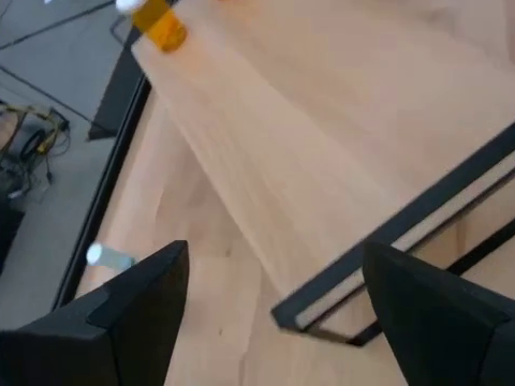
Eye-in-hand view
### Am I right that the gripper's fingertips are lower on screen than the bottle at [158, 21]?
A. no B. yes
B. yes

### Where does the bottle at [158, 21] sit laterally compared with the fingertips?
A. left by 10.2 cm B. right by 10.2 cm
A. left by 10.2 cm

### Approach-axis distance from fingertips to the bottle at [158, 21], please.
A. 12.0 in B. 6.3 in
A. 12.0 in

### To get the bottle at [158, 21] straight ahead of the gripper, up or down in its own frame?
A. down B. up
B. up

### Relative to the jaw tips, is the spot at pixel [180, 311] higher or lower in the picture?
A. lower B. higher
A. lower

